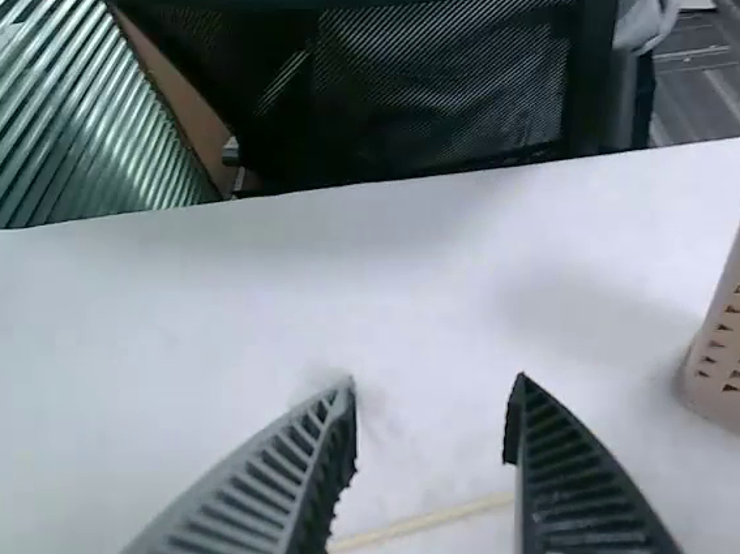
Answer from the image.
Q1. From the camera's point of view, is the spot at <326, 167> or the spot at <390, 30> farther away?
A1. The spot at <326, 167>.

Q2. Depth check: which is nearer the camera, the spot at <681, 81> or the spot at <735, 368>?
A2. The spot at <735, 368>.

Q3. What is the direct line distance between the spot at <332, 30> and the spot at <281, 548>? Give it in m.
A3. 0.525 meters.

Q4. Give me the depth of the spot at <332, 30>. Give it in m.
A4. 0.539 meters.

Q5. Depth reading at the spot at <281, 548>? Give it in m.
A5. 0.085 meters.

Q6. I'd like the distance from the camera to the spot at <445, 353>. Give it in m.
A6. 0.399 meters.

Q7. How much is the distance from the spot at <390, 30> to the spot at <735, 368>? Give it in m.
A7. 0.391 meters.

